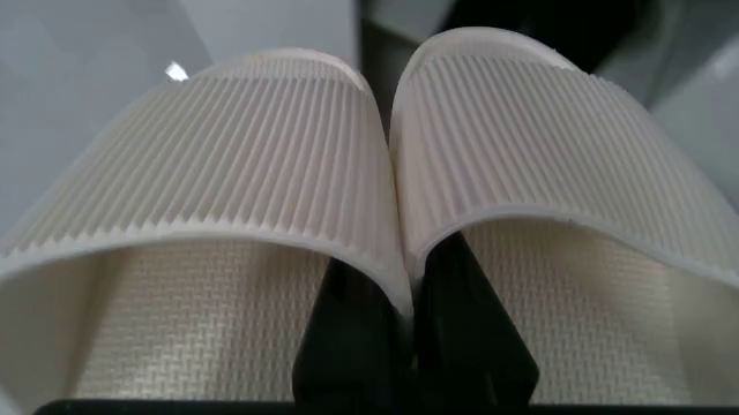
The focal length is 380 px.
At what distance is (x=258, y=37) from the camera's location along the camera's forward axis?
0.507 meters

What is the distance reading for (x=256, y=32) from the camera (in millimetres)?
501
